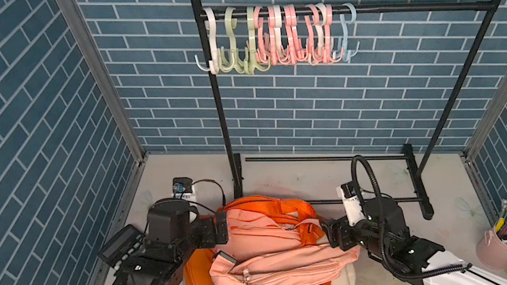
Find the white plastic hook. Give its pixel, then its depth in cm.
(212, 67), 72.3 cm
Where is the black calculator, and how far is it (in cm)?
(127, 250), 96.4 cm
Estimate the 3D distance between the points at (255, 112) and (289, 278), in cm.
62.7
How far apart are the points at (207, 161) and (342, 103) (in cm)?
51.1
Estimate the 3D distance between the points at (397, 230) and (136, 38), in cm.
83.7
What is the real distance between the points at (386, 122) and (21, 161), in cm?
99.9
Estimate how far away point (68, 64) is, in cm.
89.0
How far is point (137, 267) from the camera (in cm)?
53.0
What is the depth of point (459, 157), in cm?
125.1
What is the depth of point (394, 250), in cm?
64.1
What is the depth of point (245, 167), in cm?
120.8
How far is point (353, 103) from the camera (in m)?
1.103
